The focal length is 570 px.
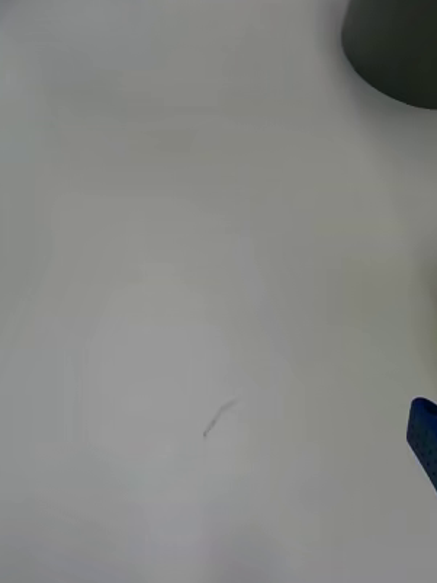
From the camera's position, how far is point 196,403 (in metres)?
0.39

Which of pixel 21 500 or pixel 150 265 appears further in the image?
pixel 150 265

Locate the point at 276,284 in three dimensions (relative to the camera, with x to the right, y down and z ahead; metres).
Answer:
(0.043, -0.006, 0.431)

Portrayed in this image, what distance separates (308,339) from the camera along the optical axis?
417 mm

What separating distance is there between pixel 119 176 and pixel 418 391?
275mm

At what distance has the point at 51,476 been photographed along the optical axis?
0.35 m

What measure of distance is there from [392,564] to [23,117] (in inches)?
16.62

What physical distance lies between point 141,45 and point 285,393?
338 mm

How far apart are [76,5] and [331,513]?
19.11 inches

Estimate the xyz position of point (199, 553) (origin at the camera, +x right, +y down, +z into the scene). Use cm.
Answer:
(-1.2, 15.7, 35.0)

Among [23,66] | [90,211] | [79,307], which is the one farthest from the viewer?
[23,66]

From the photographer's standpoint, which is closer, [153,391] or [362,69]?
[153,391]

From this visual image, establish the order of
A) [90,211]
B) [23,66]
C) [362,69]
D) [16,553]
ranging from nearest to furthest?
[16,553] → [90,211] → [23,66] → [362,69]

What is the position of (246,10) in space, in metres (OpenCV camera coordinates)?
(0.027, -0.277, 0.549)

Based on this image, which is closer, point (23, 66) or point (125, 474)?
point (125, 474)

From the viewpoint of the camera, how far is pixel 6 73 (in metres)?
0.47

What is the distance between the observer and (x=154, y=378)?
0.39 metres

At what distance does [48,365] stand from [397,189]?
1.028 ft

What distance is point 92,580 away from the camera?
0.33 meters

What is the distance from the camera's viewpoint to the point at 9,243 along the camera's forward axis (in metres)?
0.41

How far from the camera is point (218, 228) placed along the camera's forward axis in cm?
44.4

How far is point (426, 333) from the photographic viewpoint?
0.43 m

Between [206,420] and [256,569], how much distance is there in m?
0.09
